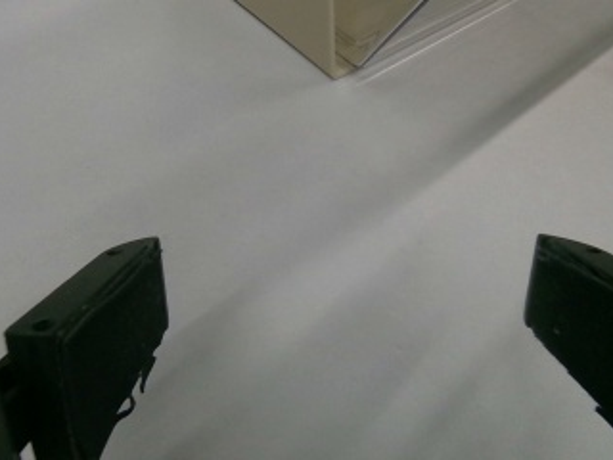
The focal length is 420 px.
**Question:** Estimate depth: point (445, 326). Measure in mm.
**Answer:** 129 millimeters

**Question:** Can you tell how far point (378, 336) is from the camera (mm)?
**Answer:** 126 millimeters

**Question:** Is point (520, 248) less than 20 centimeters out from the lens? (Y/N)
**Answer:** Y

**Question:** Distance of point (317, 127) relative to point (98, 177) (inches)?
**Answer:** 3.4 inches

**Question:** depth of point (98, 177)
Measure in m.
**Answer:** 0.149 meters

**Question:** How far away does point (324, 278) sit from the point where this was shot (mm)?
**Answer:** 134 millimeters

